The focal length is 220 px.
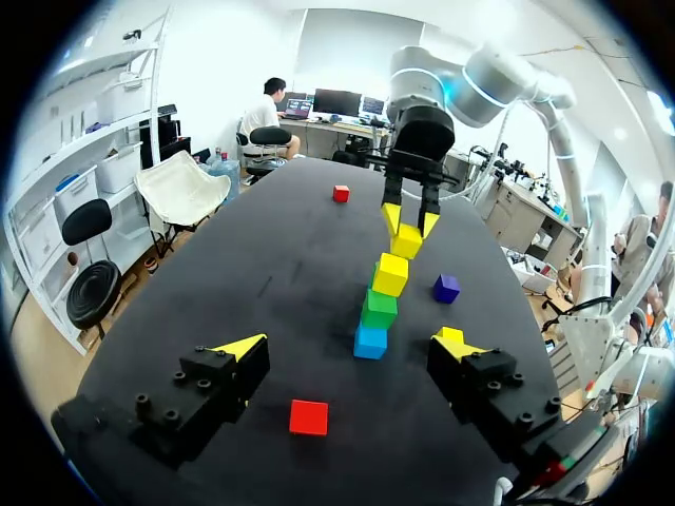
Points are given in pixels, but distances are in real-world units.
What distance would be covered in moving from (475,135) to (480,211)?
45.68 inches

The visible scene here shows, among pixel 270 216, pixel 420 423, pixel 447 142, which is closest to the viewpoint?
pixel 420 423

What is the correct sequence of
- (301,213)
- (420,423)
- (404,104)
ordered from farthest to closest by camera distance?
1. (301,213)
2. (404,104)
3. (420,423)

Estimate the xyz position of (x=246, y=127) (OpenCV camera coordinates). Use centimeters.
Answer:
(-103.3, -133.3, 180.5)

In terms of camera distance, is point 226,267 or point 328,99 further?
point 328,99

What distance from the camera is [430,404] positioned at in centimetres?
19.5

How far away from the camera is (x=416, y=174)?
277 millimetres

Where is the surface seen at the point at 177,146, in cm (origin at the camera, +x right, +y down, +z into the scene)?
(-124.8, -82.2, 111.5)

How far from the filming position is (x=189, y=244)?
0.317m

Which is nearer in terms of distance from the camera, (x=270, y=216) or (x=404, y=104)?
(x=404, y=104)

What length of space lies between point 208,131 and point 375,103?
6.874ft

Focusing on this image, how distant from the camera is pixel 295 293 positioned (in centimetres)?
28.9

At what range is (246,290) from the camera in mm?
275

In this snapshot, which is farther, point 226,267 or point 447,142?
point 226,267

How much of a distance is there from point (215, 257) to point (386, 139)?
2.529m

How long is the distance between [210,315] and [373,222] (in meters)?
0.360

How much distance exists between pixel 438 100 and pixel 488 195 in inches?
89.29

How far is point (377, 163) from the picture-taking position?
0.900ft

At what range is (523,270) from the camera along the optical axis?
1.549 meters

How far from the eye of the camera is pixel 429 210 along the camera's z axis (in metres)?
0.268

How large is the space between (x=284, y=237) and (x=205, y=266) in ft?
0.481

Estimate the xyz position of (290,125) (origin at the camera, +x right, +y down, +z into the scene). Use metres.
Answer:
(-0.773, -1.784, 2.553)

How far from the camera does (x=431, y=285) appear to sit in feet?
1.145
